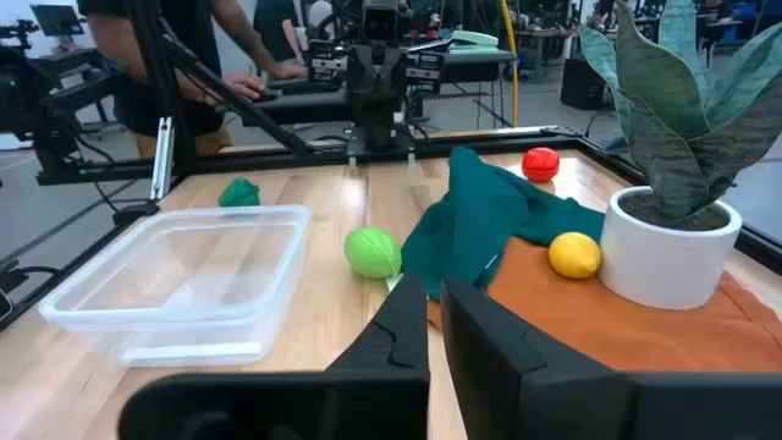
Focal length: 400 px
Query: If the orange cloth at (x=721, y=337) stays put, which way does the yellow toy lemon go to reach it, right or left?
a: left
b: right
Result: b
Query: The teal cloth at (x=493, y=208) is where the orange cloth at (x=721, y=337) has to end up. Which way does it move, left or right?
a: right
b: left
Result: b
Query: Someone wants to drag the teal cloth at (x=493, y=208) to the green fruit at (x=373, y=254). Do they drag it right or left in the picture?
a: left
b: right
Result: a
Query: Is the green fruit at (x=373, y=254) less than 30 millimeters wide?
a: Yes
b: No
Result: b
Query: Seen from the camera, does the teal cloth at (x=493, y=208) have to move closer or farther to get over to the orange cloth at (x=721, y=337)?
a: closer
b: farther
Result: a
Query: To head to the orange cloth at (x=721, y=337), should the green fruit at (x=373, y=254) move down or up in the image?
a: down
b: up
Result: a
